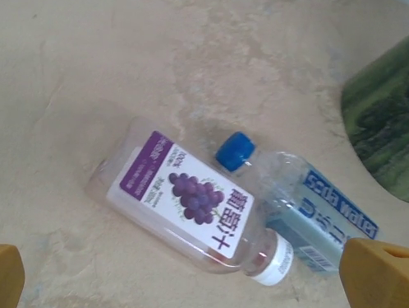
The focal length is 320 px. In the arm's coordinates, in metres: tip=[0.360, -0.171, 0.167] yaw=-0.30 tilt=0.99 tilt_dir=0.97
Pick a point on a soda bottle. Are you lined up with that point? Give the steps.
Soda bottle: at (302, 198)
Going straight down, the gripper lands at: (85, 279)
Error right in the picture ~ 0.149 m
Error up in the picture ~ 0.060 m
Picture right, in the arm's axes = (cos(yaw), sin(yaw)) = (cos(-0.30), sin(-0.30)) = (0.955, -0.296)
Picture up, in the arm's axes = (-sin(yaw), cos(yaw)) = (0.296, 0.955)
Move = error right * picture right + error up * picture up = 0.149 * (0.955, -0.296) + 0.060 * (0.296, 0.955) = (0.160, 0.013) m
Goal = tip + move = (0.360, -0.171) + (0.160, 0.013) = (0.520, -0.158) m
Length of the move = sqrt(0.160**2 + 0.013**2) = 0.161 m
Lined up (within 0.02 m)? 0.161 >= 0.02, so no
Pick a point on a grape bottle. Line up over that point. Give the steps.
Grape bottle: at (187, 202)
Going straight down, the gripper lands at: (85, 279)
Error right in the picture ~ 0.057 m
Error up in the picture ~ 0.050 m
Picture right, in the arm's axes = (cos(yaw), sin(yaw)) = (cos(-0.30), sin(-0.30)) = (0.955, -0.296)
Picture up, in the arm's axes = (-sin(yaw), cos(yaw)) = (0.296, 0.955)
Move = error right * picture right + error up * picture up = 0.057 * (0.955, -0.296) + 0.050 * (0.296, 0.955) = (0.069, 0.031) m
Goal = tip + move = (0.360, -0.171) + (0.069, 0.031) = (0.429, -0.140) m
Length of the move = sqrt(0.069**2 + 0.031**2) = 0.076 m
Lined up to begin with (within 0.02 m)? 0.076 >= 0.02, so no
